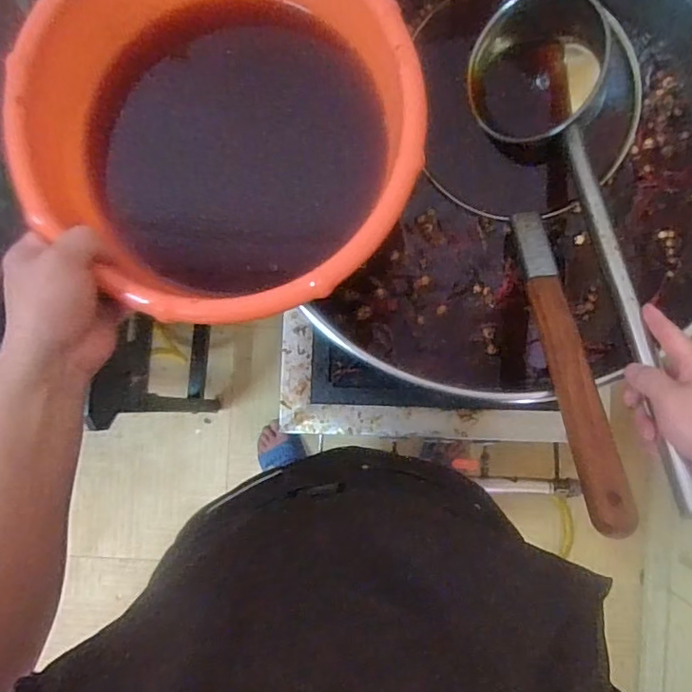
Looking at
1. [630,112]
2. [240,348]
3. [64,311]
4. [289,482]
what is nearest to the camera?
[64,311]

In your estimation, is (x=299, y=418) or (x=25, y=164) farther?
(x=299, y=418)

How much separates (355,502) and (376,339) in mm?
296

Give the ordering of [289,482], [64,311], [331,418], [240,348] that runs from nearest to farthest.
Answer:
[64,311] < [289,482] < [331,418] < [240,348]

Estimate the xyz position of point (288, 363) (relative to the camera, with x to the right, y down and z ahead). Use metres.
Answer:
(-0.107, 0.038, 1.111)

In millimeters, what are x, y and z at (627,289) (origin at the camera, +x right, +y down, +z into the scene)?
(264, -52, 524)

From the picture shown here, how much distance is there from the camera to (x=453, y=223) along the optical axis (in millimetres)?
681

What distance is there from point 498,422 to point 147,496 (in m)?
1.03

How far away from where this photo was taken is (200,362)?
4.493ft

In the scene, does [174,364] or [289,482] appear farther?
[174,364]

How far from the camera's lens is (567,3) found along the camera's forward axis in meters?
0.67

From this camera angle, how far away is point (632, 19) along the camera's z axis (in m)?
0.66

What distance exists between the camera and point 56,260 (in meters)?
0.42

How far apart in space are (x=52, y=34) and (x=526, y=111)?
51.3 cm

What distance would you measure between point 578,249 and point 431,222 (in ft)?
0.58

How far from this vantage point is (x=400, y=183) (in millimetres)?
442

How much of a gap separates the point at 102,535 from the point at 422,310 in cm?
129.9

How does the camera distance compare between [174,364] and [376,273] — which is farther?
[174,364]

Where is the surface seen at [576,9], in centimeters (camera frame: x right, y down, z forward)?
(26.5, -38.1, 67.0)

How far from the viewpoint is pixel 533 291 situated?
1.914 ft

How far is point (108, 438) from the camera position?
1.58 meters

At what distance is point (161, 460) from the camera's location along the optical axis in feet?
5.23

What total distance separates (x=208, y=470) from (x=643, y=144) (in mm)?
1300
